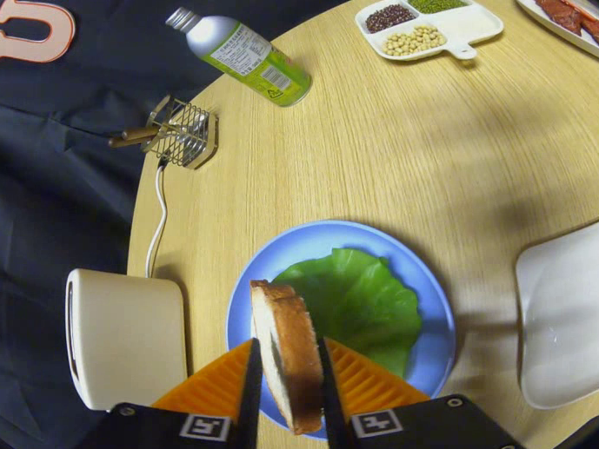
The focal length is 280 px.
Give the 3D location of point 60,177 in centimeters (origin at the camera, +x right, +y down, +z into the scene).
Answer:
(-82.7, -19.2, 72.3)

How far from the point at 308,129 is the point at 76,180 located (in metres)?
0.91

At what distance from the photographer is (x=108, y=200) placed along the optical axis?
33.93 inches

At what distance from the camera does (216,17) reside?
0.680 ft

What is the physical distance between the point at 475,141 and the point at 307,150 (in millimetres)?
176

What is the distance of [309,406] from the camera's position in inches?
3.82

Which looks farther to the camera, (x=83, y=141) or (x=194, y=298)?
(x=83, y=141)

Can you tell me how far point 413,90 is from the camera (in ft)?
0.76

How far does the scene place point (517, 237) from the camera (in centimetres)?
15.4

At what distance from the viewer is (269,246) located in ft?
0.84

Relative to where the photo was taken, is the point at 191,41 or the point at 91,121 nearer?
the point at 191,41

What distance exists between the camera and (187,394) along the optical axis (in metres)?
0.08

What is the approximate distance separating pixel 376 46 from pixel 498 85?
146 mm

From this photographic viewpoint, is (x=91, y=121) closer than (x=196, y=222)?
No

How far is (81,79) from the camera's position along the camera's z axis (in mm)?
555

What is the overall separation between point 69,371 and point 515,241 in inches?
40.47

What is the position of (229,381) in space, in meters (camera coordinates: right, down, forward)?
(-0.028, 0.073, 0.096)
